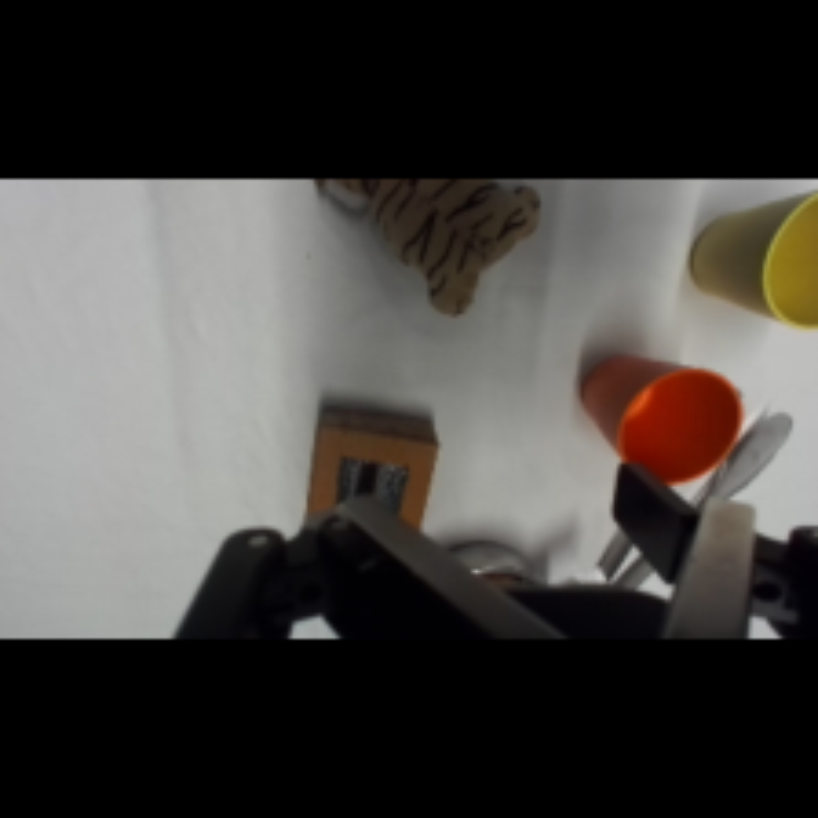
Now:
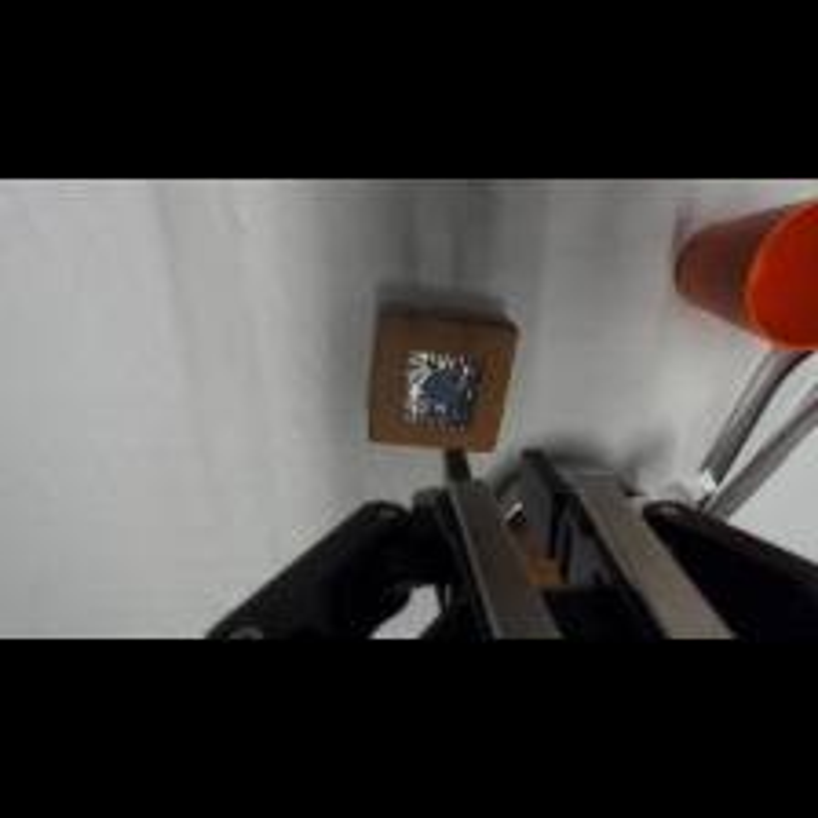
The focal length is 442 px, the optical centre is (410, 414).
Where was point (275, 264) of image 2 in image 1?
[228, 368]
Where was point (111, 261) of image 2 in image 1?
[75, 357]
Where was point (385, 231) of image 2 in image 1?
[328, 347]
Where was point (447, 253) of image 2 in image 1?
[383, 368]
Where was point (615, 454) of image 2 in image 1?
[529, 541]
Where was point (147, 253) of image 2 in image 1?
[110, 353]
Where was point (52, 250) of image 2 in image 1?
[20, 344]
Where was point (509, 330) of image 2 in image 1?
[430, 443]
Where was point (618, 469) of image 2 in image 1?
[532, 554]
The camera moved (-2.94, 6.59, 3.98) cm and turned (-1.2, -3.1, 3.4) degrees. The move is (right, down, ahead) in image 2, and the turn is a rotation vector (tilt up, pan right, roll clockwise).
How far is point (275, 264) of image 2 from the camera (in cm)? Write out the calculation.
In image 1: (228, 368)
Lens distortion: small
Without the rotation = (228, 368) rotated by (1.2, 3.1, -3.4) degrees = (252, 370)
Disparity in y = 370 - 264 = 106 px
Pixels from centre = 370 - 414 = -44 px
Depth = (focal length * move down - pixels from centre * move ahead) / disparity = (442 * 6.59 - (-44) * 3.98) / 106 = (2912.78 - (-175.12)) / 106 = 3087.9 / 106 = 29.1 cm
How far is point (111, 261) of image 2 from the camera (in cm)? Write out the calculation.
In image 1: (75, 357)
Lens distortion: small
Without the rotation = (75, 357) rotated by (1.2, 3.1, -3.4) degrees = (108, 369)
Disparity in y = 369 - 261 = 108 px
Pixels from centre = 369 - 414 = -45 px
Depth = (focal length * move down - pixels from centre * move ahead) / disparity = (442 * 6.59 - (-45) * 3.98) / 108 = (2912.78 - (-179.1)) / 108 = 3091.88 / 108 = 28.6 cm
